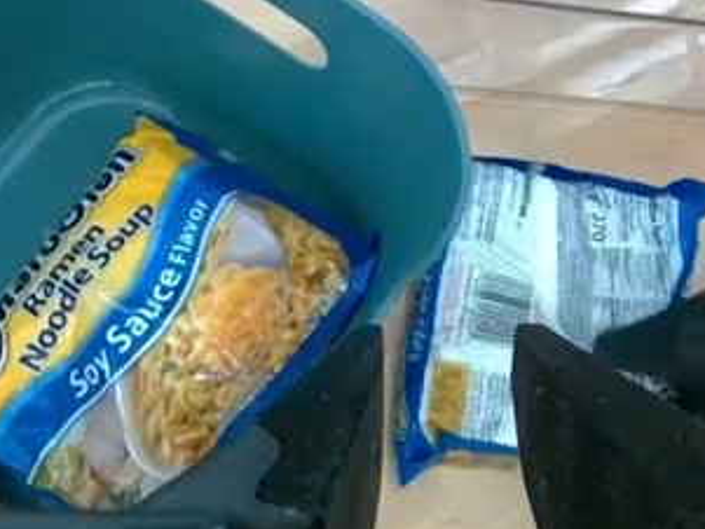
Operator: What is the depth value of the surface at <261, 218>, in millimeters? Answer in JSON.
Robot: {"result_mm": 280}
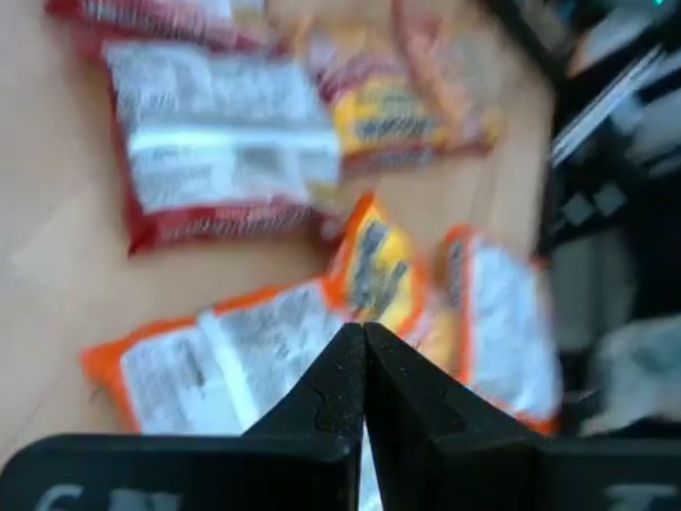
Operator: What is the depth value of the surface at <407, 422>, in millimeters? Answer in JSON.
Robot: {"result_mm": 69}
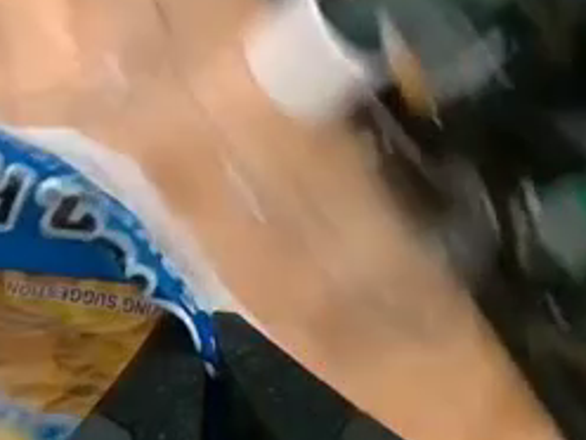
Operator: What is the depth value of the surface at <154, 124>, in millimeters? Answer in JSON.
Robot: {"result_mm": 525}
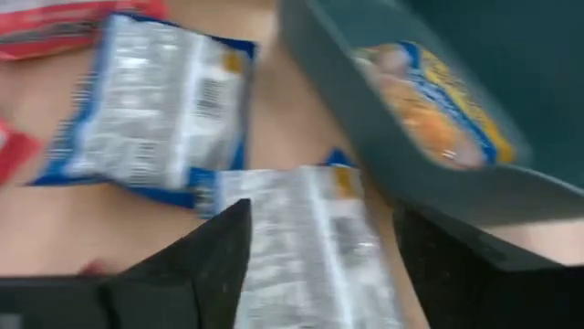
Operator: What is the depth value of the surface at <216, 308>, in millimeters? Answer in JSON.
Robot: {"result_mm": 71}
